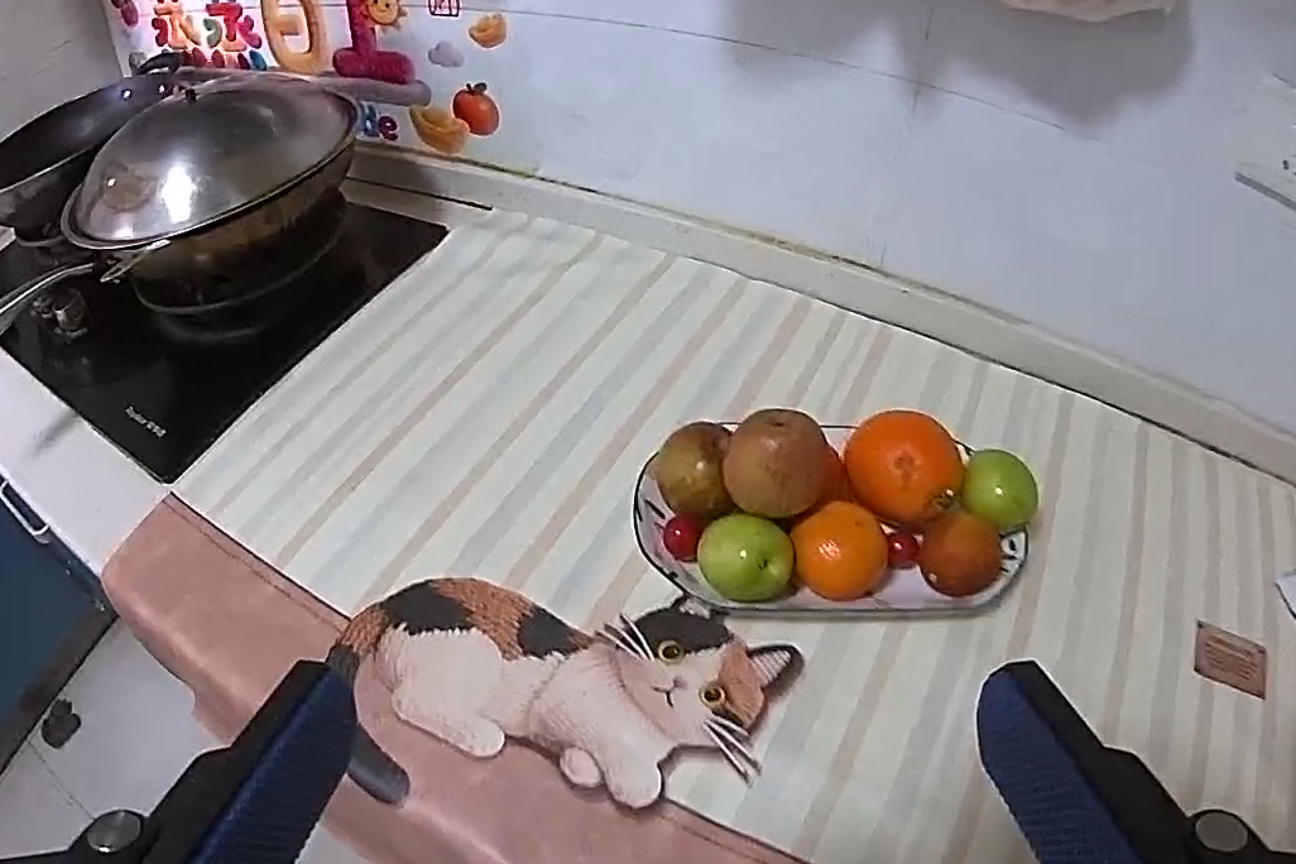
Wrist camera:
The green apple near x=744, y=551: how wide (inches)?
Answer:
~2.3 in.
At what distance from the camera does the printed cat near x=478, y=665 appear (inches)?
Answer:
~18.3 in.
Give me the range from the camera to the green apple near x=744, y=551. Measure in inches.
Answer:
~17.9 in.
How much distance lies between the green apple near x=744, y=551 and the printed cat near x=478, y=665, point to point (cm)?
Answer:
~18.2 cm.
